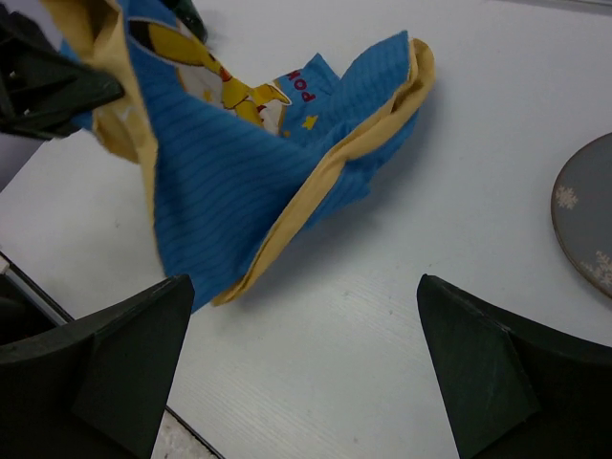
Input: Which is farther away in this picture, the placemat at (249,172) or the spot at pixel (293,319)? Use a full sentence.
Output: Seen from the camera, of the placemat at (249,172) and the spot at pixel (293,319) the further one is the spot at pixel (293,319).
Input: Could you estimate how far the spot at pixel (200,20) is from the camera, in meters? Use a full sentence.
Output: Along the camera's viewing axis, the spot at pixel (200,20) is 0.633 m out.
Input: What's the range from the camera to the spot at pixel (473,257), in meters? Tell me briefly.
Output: The depth of the spot at pixel (473,257) is 0.403 m.
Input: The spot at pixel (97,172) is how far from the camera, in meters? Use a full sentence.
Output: The depth at the spot at pixel (97,172) is 0.615 m.
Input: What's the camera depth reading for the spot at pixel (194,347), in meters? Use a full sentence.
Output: The spot at pixel (194,347) has a depth from the camera of 0.449 m.
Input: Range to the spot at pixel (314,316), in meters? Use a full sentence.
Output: From the viewpoint of this photo, the spot at pixel (314,316) is 0.425 m away.
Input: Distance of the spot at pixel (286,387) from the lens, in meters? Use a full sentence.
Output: Along the camera's viewing axis, the spot at pixel (286,387) is 0.403 m out.
